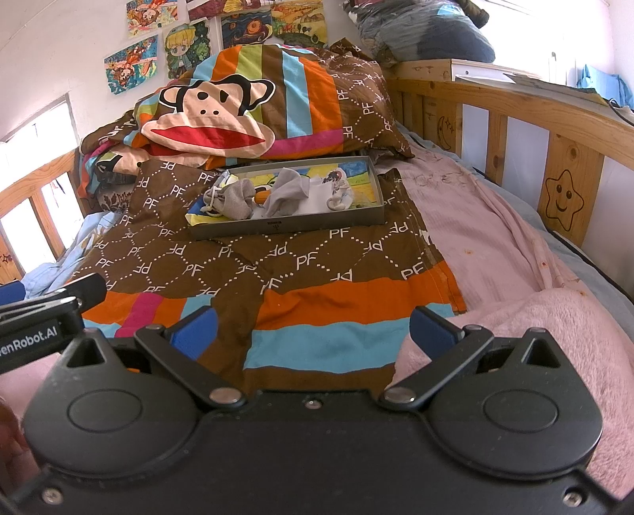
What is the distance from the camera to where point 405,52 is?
884mm

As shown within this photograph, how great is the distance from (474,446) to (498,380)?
23 millimetres

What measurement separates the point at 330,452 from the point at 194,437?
26mm

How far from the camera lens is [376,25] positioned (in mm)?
902

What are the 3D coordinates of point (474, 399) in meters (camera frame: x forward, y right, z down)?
(0.051, 0.034, 0.036)

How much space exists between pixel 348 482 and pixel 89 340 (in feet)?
0.269

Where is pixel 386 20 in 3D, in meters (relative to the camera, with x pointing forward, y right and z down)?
(0.878, 0.260, -0.851)

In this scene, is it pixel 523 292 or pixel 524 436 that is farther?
pixel 523 292

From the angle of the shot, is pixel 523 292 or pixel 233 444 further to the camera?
pixel 523 292

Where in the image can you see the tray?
(289, 227)

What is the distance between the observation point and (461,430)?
0.043 m

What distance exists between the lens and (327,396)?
0.184ft

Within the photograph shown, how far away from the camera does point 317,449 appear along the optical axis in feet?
0.138

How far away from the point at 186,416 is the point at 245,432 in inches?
0.53

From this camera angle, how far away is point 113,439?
36 millimetres

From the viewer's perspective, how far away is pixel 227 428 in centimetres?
4.6

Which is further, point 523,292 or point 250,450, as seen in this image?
point 523,292

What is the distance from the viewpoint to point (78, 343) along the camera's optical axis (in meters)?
0.063
